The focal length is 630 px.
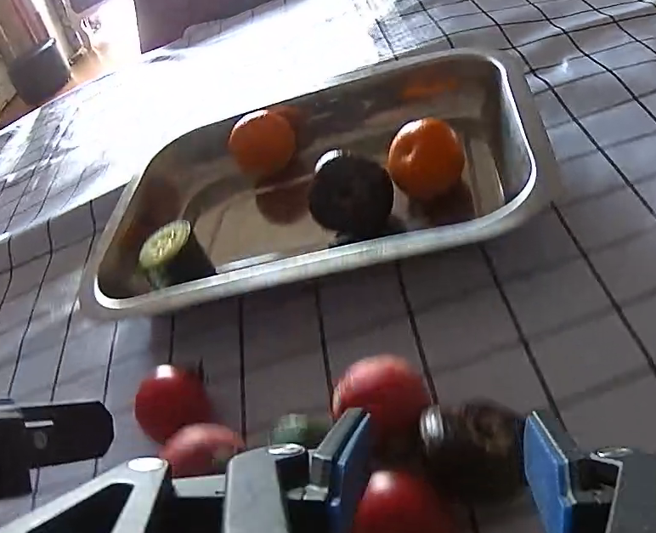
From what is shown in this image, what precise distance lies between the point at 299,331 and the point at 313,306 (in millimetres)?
16

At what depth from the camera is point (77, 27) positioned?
4.046 m

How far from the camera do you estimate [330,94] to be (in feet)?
1.299

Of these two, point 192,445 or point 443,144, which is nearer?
point 192,445

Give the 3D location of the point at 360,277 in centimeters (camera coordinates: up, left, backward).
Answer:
(-0.5, -1.6, -30.5)

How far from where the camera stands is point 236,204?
39.4cm

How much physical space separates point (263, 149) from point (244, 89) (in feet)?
0.415

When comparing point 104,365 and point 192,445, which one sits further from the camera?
point 104,365

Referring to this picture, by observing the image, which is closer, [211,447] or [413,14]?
[211,447]

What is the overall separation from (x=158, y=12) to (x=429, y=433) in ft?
2.782

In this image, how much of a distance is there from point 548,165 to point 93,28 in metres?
4.577

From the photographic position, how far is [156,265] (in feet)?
1.033

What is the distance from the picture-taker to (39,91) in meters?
3.690

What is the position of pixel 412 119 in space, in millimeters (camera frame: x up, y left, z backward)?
(91, -51, -382)

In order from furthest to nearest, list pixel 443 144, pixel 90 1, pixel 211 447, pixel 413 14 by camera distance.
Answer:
pixel 90 1, pixel 413 14, pixel 443 144, pixel 211 447

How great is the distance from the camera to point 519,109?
30.5 cm

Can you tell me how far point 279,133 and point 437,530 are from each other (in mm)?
271

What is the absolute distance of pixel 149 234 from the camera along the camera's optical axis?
38.1cm

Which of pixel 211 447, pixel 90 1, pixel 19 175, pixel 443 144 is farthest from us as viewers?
pixel 90 1

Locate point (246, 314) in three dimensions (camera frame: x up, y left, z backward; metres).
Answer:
(-0.024, 0.041, -0.316)

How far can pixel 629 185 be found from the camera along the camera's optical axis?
285 mm

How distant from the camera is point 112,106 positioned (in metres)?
0.637

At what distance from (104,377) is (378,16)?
364 millimetres
